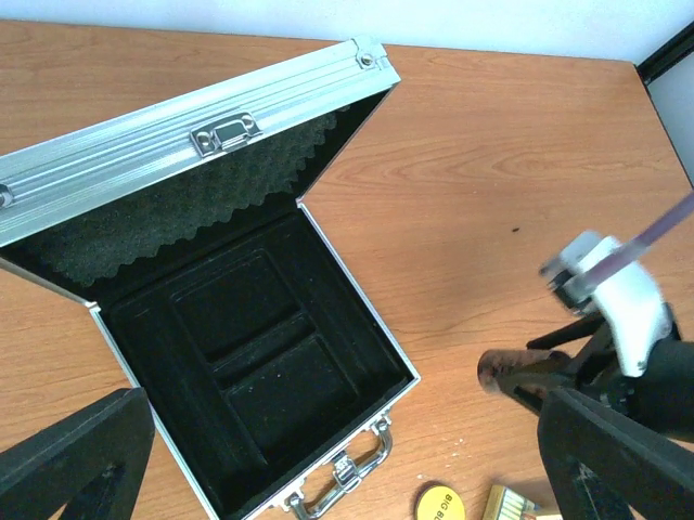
Q: Please compare pixel x=334, y=208 and pixel x=588, y=114 and say which is nearer to the camera.
A: Pixel x=334, y=208.
Q: Please compare pixel x=152, y=491 and pixel x=504, y=415 and say which is nearer to the camera.
A: Pixel x=152, y=491.
Q: Please compare pixel x=449, y=258 and pixel x=25, y=226 and say which is nearer to the camera.
A: Pixel x=25, y=226.
Q: From where this photo was taken, how far away is pixel x=451, y=159?
A: 53.0 cm.
Q: Length of the straight line joining pixel x=152, y=491 and pixel x=25, y=226?
A: 26.7 cm.
